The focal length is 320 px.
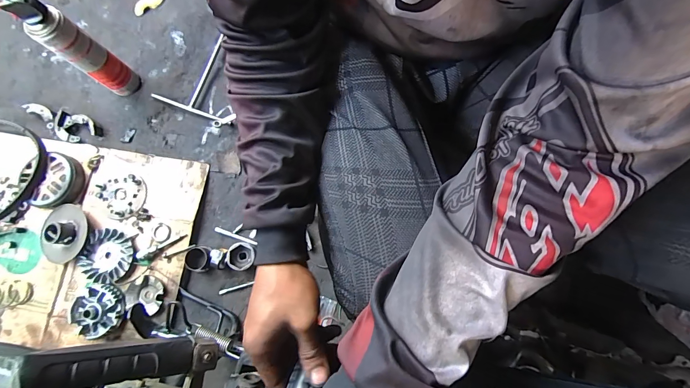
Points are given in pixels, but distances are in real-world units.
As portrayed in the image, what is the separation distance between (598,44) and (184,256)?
2.288ft

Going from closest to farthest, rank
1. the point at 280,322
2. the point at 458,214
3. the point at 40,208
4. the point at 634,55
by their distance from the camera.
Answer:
the point at 634,55 < the point at 458,214 < the point at 280,322 < the point at 40,208

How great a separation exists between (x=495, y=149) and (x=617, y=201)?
3.39 inches

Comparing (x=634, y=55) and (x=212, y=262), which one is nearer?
(x=634, y=55)

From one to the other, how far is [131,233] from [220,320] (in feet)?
0.860

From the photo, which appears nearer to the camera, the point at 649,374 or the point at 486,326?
the point at 486,326

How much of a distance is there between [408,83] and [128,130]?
0.651 metres

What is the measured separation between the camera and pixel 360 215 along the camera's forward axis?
315 mm

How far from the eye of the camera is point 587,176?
0.210 metres

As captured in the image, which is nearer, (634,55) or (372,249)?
(634,55)

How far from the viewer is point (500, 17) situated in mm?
299

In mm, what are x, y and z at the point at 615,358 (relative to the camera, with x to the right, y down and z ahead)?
(396, 240, 469)

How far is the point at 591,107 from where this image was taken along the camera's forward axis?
0.192 m

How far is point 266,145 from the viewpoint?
0.321 metres

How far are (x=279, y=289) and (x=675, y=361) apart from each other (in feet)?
1.875

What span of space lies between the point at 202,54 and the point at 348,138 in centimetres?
59.2

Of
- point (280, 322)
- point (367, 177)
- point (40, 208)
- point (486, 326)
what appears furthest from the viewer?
point (40, 208)

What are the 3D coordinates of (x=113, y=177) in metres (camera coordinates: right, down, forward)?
(-0.493, -0.035, 0.683)

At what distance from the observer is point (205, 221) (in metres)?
0.682

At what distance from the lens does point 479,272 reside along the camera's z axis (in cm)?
21.8

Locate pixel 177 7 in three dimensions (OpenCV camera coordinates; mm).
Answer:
(-401, -445, 767)

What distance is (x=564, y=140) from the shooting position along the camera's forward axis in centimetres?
21.5

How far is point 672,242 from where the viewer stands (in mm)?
241
